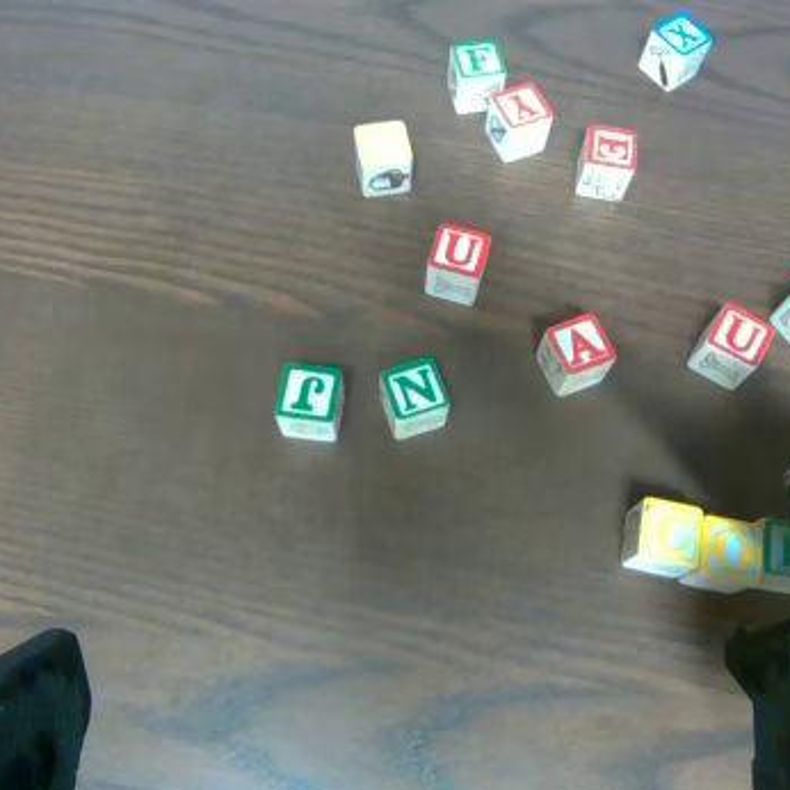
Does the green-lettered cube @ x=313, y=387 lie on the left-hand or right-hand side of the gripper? My answer: left.
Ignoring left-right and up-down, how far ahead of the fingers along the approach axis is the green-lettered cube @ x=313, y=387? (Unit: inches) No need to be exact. 11in from the fingertips.
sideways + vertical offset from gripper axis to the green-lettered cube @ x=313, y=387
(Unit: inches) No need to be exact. Shift 2in to the left and 3in down.
